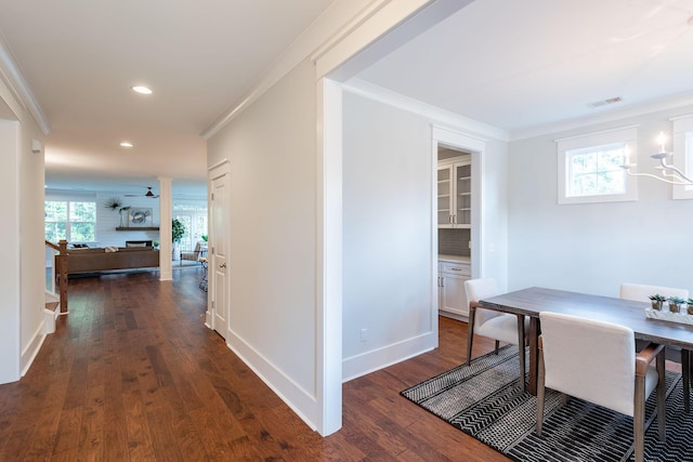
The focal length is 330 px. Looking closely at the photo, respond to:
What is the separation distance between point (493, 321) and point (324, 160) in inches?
86.5

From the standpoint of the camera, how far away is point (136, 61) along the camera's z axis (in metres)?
2.46

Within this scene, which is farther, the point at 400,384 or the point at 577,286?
the point at 577,286

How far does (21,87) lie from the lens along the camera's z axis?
2736 mm

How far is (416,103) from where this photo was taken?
334 centimetres

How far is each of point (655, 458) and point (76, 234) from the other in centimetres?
1471

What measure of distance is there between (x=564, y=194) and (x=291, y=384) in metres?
3.88

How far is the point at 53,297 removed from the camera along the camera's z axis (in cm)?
514

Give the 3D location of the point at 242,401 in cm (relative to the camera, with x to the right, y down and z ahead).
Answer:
(-80, 131, 249)

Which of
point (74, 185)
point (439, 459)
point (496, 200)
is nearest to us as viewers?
point (439, 459)

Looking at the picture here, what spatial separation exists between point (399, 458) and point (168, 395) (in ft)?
6.10

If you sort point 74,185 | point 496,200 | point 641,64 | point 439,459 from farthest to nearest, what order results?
point 74,185 > point 496,200 > point 641,64 > point 439,459

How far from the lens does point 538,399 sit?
2.05 m

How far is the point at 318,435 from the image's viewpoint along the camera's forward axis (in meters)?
2.08

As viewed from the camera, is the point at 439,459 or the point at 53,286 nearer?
the point at 439,459

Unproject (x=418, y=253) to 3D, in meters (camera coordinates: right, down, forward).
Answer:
(0.76, 0.24, 3.44)

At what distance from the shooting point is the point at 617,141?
364cm

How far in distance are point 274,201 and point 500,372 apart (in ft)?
8.26

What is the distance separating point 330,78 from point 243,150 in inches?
61.6

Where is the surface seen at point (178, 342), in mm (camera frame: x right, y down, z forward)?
(-1944, 1288, 3764)

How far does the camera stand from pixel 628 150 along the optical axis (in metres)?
3.55

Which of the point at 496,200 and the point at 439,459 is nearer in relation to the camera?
the point at 439,459

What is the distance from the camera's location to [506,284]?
4.61 m
